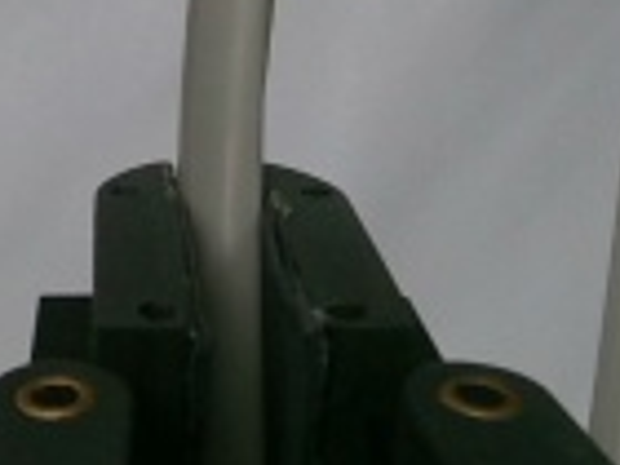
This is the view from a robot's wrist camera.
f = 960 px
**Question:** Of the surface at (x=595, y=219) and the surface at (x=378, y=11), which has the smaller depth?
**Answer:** It's the surface at (x=595, y=219).

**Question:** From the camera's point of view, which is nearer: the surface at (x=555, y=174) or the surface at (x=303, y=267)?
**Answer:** The surface at (x=303, y=267) is nearer.

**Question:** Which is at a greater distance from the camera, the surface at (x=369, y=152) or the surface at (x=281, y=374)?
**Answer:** The surface at (x=369, y=152) is further away.

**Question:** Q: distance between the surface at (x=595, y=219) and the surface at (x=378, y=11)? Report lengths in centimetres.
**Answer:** It comes to 10.0 centimeters.

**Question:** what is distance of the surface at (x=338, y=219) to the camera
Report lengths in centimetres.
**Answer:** The depth is 9.6 centimeters.

